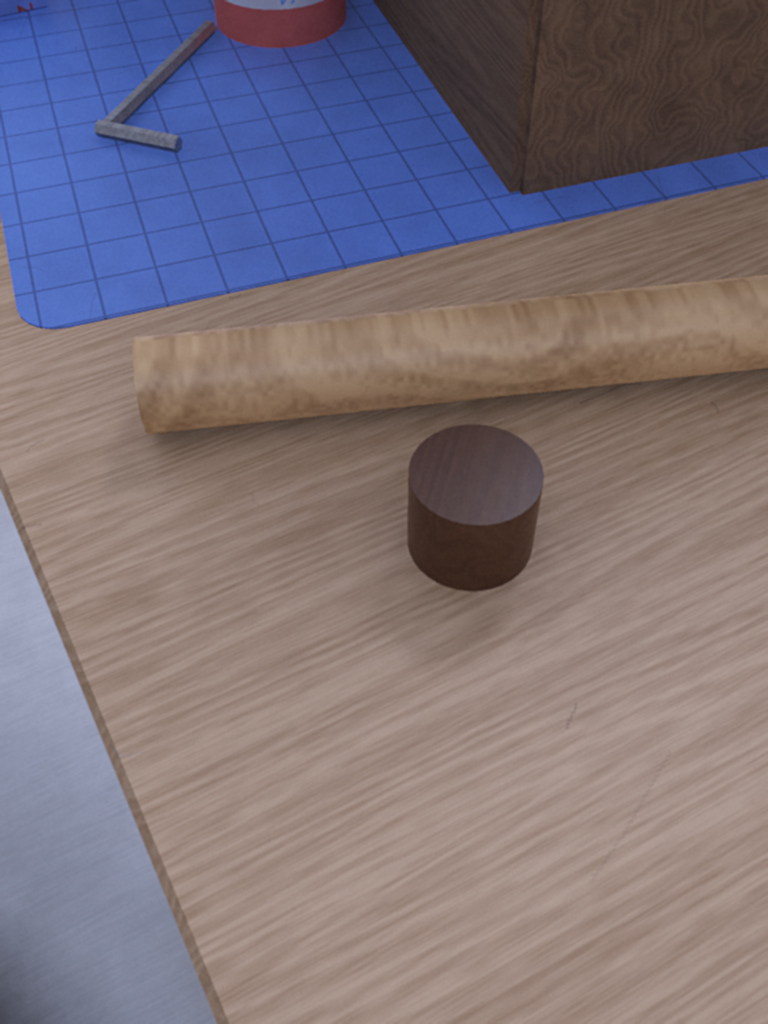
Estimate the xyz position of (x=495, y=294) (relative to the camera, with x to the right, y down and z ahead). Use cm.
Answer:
(3.3, -6.5, 30.8)

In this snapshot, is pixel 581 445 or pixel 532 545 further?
pixel 581 445

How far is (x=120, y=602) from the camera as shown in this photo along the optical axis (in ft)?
0.778

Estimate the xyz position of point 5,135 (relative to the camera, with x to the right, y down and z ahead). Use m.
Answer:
(-0.135, -0.134, 0.366)

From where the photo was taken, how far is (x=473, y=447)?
0.234 meters

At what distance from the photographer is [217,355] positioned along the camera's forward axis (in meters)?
0.254

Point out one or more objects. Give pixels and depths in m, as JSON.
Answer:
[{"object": "hex key", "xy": [145, 91], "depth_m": 0.377}]

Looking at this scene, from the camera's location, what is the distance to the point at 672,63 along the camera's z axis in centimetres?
32.0

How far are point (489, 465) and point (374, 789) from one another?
75 millimetres

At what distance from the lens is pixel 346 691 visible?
0.222 m

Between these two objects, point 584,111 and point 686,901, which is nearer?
point 686,901

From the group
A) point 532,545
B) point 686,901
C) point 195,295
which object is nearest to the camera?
point 686,901

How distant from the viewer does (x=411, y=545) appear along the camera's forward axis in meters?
0.241

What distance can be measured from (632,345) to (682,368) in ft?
0.056

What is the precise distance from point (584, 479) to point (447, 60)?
18.7cm

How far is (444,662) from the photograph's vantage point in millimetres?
226

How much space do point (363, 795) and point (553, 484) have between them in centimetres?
9.5

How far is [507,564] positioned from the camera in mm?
234
